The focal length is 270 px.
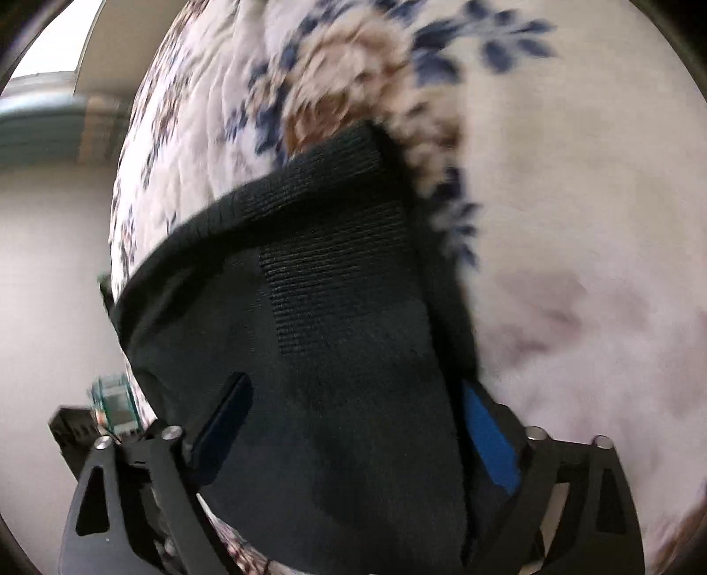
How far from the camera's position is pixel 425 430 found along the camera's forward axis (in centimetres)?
10.7

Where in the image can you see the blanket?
[575,221]

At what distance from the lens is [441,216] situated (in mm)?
97

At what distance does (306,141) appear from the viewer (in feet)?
0.432

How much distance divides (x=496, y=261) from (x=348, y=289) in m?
0.060

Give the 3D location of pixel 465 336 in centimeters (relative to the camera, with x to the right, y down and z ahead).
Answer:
(4.5, 1.5, 10.1)

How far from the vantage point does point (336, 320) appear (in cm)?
11.8

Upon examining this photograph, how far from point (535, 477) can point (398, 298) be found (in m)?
0.082

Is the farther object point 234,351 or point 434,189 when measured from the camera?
point 234,351

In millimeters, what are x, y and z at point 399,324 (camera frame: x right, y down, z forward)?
(19, 10, 109)

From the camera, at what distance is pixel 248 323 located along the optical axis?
5.72 inches

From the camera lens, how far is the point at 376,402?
115 millimetres

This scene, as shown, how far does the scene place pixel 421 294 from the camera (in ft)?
0.346

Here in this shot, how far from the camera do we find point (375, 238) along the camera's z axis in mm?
108

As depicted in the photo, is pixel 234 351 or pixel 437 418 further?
pixel 234 351

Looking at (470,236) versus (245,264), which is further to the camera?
(245,264)

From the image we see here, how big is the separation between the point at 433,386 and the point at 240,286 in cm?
11.3

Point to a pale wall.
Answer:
(49,288)

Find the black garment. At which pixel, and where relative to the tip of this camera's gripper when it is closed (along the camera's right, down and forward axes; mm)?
[336,354], offset (-8, -12, -10)

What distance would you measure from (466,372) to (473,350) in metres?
0.010
